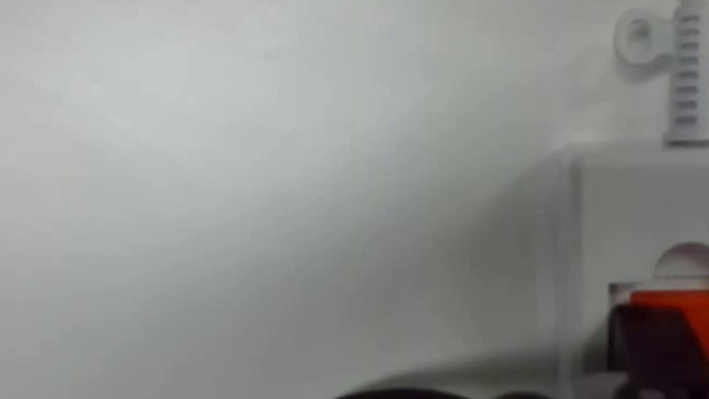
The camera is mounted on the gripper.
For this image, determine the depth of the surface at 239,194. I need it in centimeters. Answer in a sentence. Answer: The depth of the surface at 239,194 is 20.6cm.
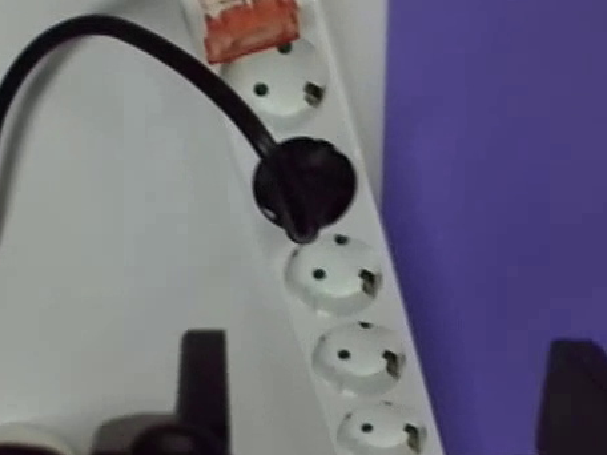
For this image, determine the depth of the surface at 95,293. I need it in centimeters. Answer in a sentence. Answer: The depth of the surface at 95,293 is 43.8cm.
